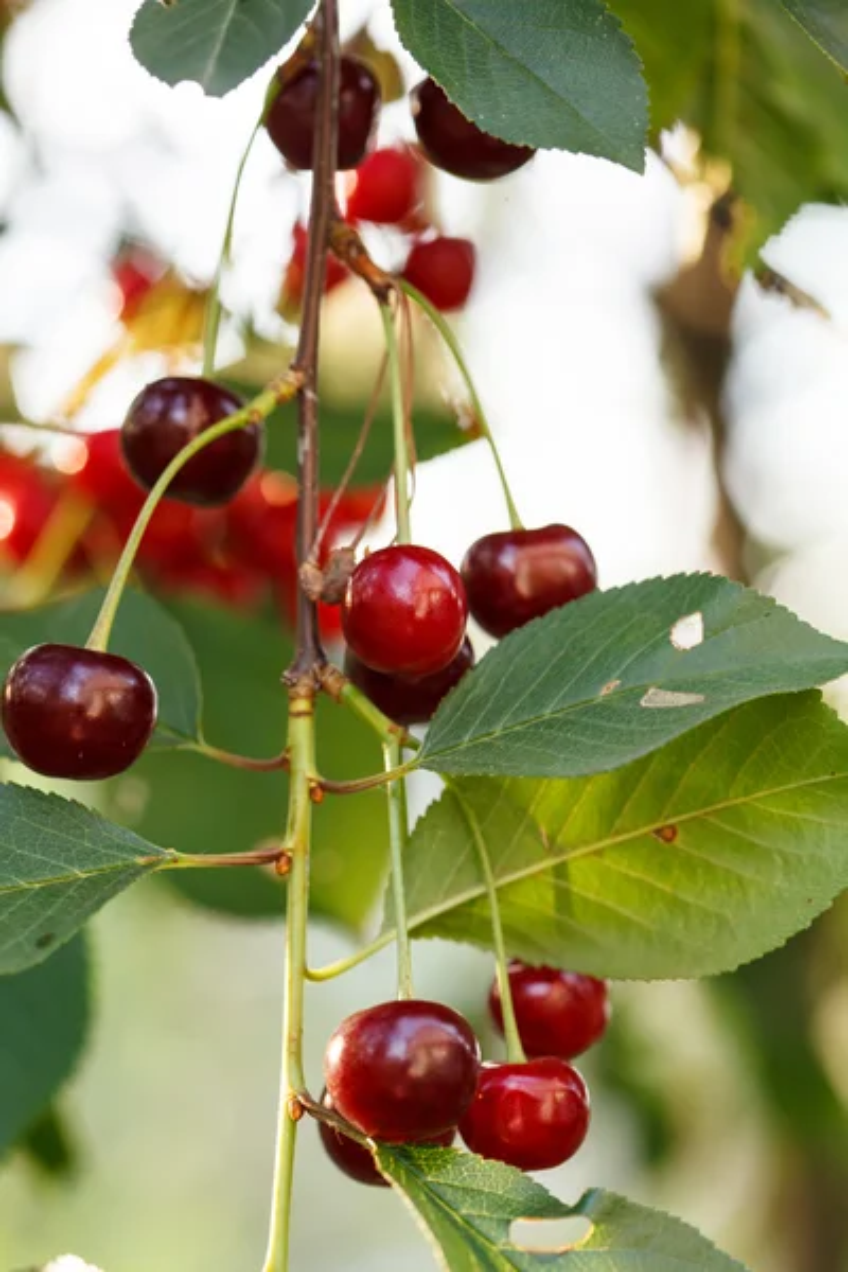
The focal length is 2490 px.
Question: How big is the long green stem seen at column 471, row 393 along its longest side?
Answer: About 3.9 cm

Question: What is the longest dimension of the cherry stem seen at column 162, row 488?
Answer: About 4.6 cm

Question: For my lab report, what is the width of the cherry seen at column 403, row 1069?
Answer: About 1.7 cm

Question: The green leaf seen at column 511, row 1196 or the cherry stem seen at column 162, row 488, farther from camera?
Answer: The cherry stem

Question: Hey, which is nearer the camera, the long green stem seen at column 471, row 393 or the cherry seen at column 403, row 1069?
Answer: The cherry

